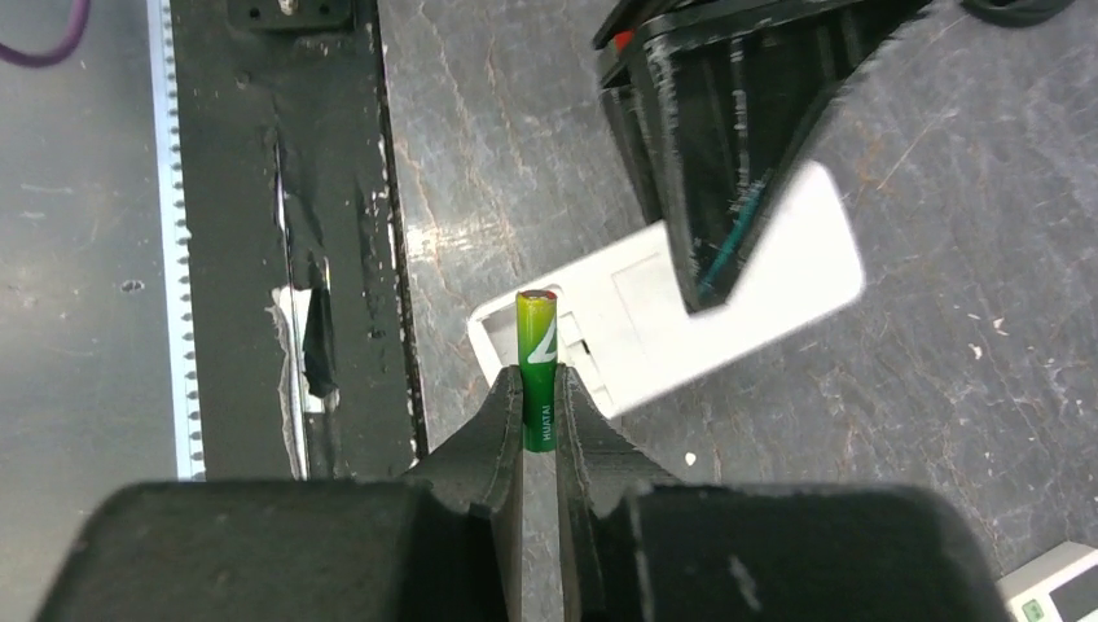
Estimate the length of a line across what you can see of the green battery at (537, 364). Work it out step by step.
Actual size ≈ 4.0 cm
Edges: (536, 290), (539, 451)
Apparent size = √((539 − 536)² + (451 − 290)²) = 161 px
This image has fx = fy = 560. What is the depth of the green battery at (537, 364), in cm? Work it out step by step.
Depth = focal length × actual size ÷ apparent size = 560 × 4.0 ÷ 161 = 13.9 cm
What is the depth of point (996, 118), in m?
0.379
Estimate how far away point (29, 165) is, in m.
0.311
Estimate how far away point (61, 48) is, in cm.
32.1
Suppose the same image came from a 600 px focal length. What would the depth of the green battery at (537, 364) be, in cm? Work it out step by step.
Depth = focal length × actual size ÷ apparent size = 600 × 4.0 ÷ 161 = 14.9 cm
